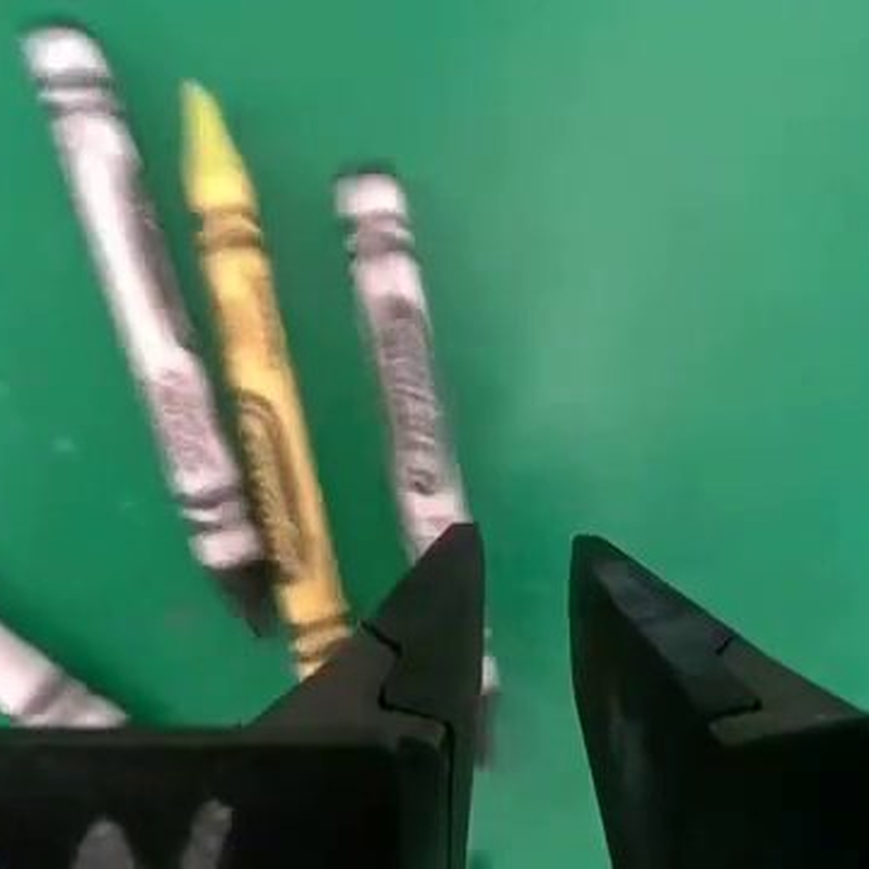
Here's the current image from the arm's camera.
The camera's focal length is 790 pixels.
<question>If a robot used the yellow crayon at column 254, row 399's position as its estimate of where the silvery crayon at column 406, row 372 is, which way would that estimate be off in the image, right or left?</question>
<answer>Left.</answer>
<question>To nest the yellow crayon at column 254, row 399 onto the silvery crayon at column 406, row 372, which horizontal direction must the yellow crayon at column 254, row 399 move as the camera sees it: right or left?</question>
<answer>Right.</answer>
